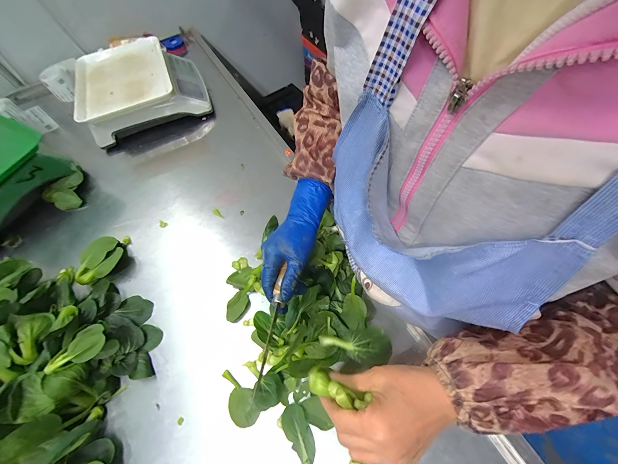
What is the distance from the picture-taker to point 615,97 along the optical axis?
0.119 m

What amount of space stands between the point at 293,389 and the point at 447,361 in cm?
21.6

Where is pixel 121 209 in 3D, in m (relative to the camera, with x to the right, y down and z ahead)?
(-0.397, -0.048, 0.554)

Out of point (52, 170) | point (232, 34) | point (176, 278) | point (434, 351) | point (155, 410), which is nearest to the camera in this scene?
point (434, 351)

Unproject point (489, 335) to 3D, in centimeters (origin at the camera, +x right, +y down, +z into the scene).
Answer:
(18.6, 10.7, 27.0)

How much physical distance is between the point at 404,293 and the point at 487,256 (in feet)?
0.354

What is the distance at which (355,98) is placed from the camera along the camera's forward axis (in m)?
0.224

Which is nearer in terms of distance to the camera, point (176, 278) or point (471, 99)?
point (471, 99)

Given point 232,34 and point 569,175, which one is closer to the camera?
point 569,175

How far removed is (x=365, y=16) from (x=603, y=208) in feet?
0.647

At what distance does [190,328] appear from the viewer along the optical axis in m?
0.425

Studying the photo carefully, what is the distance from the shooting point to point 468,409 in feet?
0.718

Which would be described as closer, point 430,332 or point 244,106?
point 430,332

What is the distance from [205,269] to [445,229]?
403mm

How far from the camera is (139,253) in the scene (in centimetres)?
49.3

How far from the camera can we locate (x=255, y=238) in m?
0.489

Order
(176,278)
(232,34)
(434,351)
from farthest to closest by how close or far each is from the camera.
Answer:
1. (232,34)
2. (176,278)
3. (434,351)

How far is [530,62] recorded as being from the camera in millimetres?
121

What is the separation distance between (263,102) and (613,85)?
109.4 centimetres

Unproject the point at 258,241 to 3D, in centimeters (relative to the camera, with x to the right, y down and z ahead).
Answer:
(-9.4, 1.8, 48.4)

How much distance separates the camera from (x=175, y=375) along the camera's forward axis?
389mm

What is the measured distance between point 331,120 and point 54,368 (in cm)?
48.3

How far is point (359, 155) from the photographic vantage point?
0.238m
